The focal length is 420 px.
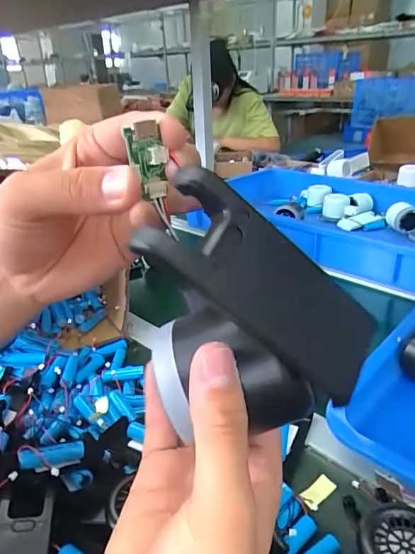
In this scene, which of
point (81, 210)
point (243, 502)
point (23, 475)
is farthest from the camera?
point (23, 475)

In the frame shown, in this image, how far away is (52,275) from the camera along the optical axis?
0.203m

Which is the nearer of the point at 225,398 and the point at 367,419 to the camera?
the point at 225,398

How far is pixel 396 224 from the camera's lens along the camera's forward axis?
0.889m

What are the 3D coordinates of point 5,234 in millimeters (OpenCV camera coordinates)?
(-91, -19, 187)

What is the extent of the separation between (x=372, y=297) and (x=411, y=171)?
0.507 m

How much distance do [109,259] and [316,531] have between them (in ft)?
0.918

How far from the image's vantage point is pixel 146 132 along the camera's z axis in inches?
6.11

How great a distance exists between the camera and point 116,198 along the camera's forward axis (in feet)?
0.519

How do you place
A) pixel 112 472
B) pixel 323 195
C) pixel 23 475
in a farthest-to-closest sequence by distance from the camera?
pixel 323 195, pixel 112 472, pixel 23 475

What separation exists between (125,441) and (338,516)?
19.0 cm

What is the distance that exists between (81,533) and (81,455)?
2.21 inches

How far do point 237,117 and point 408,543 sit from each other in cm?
187.5

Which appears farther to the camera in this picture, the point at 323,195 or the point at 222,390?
the point at 323,195

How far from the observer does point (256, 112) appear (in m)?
1.796

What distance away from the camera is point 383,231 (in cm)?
90.4

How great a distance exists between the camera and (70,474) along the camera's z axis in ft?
1.088

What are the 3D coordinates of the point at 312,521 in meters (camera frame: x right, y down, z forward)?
(0.085, 0.198, 0.337)

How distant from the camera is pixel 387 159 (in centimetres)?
215.9

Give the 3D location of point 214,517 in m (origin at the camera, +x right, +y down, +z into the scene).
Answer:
(0.002, 0.077, 0.132)

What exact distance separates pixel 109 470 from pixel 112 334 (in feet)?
0.817

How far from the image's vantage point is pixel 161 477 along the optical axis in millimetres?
194

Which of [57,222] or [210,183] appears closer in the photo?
[210,183]
